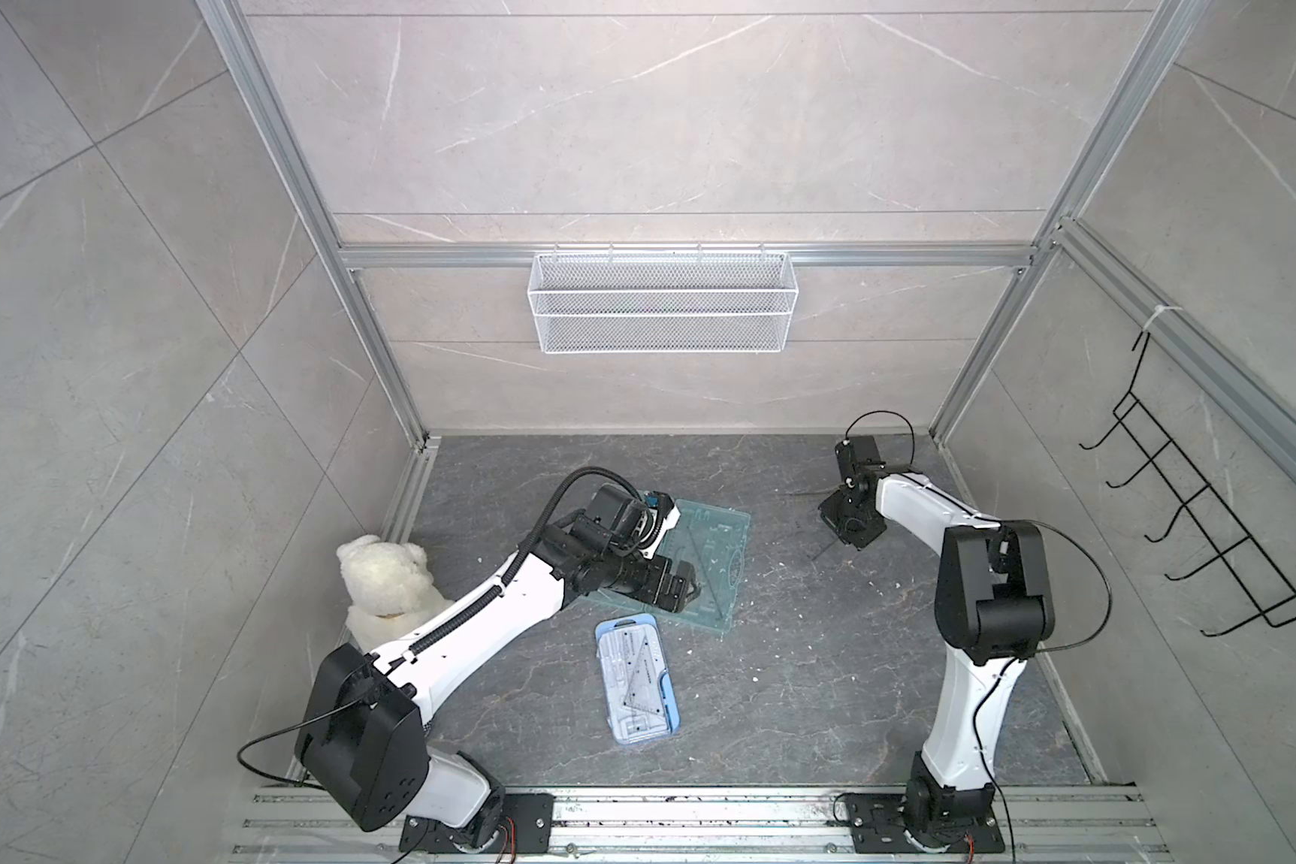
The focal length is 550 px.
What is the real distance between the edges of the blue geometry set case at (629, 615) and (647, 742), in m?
0.200
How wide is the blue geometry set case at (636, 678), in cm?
11.4
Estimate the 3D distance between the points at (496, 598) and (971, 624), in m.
0.470
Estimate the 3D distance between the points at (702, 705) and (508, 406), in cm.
75.3
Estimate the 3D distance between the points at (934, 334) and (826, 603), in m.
0.573
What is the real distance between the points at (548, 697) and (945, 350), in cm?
99.8
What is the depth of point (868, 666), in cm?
89.9
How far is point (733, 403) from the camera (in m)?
1.210
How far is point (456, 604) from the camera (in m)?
0.505
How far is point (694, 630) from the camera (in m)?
0.934
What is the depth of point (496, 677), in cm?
88.9
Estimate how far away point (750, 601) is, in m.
0.972
